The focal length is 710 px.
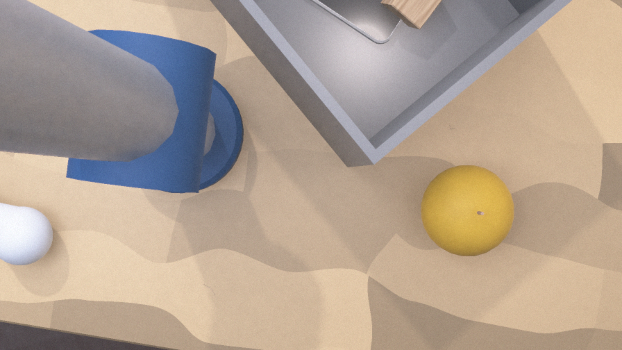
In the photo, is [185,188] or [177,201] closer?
[185,188]

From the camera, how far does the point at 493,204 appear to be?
537mm

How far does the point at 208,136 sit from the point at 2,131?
0.284 m

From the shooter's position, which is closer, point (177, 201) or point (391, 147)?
point (391, 147)

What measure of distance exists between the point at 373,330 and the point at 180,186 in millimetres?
272

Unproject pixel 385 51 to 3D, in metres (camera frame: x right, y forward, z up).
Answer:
(0.062, 0.595, 0.103)

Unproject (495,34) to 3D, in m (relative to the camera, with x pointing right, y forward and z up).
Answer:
(0.155, 0.599, 0.118)

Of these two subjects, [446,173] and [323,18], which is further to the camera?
[323,18]

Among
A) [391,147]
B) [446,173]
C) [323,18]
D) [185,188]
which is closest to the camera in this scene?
[185,188]

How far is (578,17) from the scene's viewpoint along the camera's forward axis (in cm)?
60.5

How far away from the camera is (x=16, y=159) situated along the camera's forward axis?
1.920 feet

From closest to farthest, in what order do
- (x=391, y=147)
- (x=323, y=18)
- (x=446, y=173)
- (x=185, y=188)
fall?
(x=185, y=188), (x=391, y=147), (x=446, y=173), (x=323, y=18)

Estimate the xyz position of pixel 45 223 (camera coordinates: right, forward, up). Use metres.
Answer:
(-0.208, 0.558, -0.038)

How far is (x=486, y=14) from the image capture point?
1.965 ft

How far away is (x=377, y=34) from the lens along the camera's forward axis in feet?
1.925

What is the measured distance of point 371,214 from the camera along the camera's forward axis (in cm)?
59.8

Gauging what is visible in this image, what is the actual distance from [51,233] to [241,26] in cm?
22.2

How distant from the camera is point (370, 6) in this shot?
0.587 metres

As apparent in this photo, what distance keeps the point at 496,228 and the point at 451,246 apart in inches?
1.42

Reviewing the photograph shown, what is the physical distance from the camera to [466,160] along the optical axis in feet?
1.973

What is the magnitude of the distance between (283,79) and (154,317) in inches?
8.87

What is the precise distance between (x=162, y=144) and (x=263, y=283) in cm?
24.3

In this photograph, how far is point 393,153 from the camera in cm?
59.9
